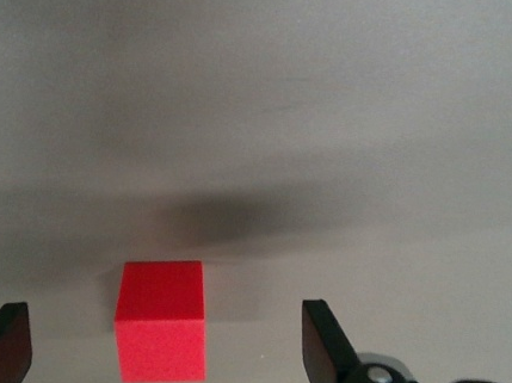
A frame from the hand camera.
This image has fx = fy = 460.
| the red cube at x=160, y=320 max extent | 4.8 centimetres. |
| required jaw opening for the red cube at x=160, y=320 | 3.4 centimetres. |
| the red cube at x=160, y=320 depth value | 17.8 centimetres. |
